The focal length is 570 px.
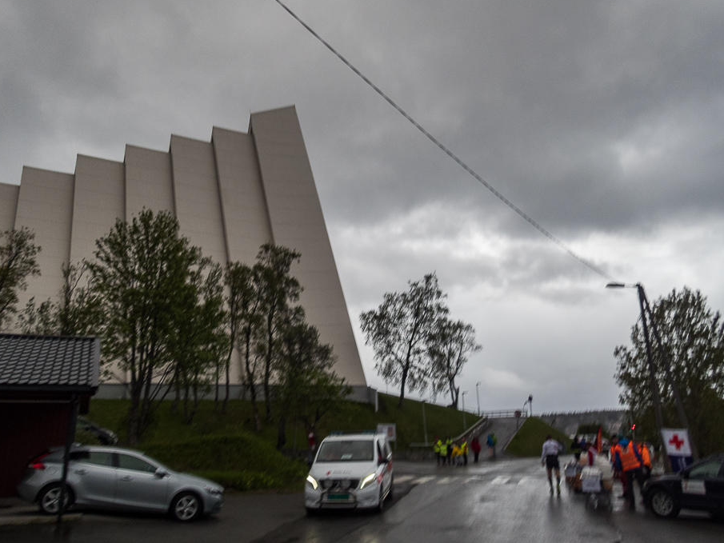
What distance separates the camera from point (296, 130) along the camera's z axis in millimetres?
58679

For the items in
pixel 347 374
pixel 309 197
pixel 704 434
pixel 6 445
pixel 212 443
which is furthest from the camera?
pixel 309 197

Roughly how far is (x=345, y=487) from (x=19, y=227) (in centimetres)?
4736

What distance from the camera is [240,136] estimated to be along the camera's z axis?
59.0 m

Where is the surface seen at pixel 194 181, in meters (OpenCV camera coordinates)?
(-16.09, -8.61, 54.46)

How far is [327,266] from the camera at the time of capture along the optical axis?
5025 cm

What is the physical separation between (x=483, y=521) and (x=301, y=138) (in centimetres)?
5163

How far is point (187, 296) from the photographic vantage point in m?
20.8

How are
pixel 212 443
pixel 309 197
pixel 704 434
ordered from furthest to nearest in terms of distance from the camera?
1. pixel 309 197
2. pixel 704 434
3. pixel 212 443

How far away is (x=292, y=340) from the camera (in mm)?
34664

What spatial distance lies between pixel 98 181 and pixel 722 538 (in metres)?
55.0

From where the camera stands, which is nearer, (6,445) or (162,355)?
(6,445)

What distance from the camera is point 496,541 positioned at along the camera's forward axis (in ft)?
29.7

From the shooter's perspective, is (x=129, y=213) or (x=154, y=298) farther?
(x=129, y=213)

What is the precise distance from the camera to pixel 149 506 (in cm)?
1121

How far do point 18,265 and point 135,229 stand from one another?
28.8 ft

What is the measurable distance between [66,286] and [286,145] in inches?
1261

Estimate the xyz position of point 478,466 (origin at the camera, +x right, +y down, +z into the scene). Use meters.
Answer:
(5.83, 9.84, 28.97)

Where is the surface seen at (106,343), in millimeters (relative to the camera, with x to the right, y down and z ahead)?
(-9259, 2609, 20480)

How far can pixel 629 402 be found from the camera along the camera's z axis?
31.2 meters

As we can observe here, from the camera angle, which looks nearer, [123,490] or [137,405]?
[123,490]

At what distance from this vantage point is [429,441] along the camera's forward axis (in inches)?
1753

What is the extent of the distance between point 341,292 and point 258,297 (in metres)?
16.8
